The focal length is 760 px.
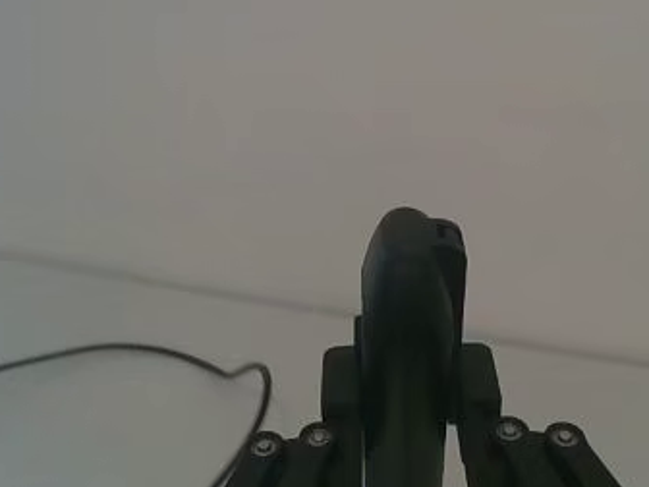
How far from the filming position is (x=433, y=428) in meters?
0.158

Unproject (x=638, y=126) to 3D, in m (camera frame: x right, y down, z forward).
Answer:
(0.191, -0.071, 0.448)

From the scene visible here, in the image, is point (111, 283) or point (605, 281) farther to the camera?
point (111, 283)

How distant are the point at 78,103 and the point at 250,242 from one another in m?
0.187

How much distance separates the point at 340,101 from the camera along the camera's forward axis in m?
0.535

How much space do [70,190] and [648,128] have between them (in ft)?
1.658

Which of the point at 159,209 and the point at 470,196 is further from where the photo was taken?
the point at 159,209

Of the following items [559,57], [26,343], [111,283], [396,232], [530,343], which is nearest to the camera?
[396,232]

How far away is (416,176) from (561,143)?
10.7 centimetres

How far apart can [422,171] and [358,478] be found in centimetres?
39.7

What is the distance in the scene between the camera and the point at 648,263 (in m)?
0.489

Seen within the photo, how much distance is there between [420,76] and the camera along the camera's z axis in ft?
1.635

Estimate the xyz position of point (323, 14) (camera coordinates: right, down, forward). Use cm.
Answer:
(0.0, -15.4, 50.8)

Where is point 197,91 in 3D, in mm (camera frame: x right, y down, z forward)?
(-96, -117, 589)

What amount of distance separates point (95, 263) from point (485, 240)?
0.398m

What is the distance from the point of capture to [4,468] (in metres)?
0.490

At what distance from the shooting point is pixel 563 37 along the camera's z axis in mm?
443

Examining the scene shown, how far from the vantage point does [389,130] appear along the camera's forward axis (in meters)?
0.529

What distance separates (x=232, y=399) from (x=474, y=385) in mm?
392

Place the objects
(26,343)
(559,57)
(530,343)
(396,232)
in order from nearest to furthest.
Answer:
(396,232) → (559,57) → (530,343) → (26,343)

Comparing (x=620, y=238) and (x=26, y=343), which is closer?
(x=620, y=238)

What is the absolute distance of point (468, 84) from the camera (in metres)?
0.485

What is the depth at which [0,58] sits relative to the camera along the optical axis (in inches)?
26.33
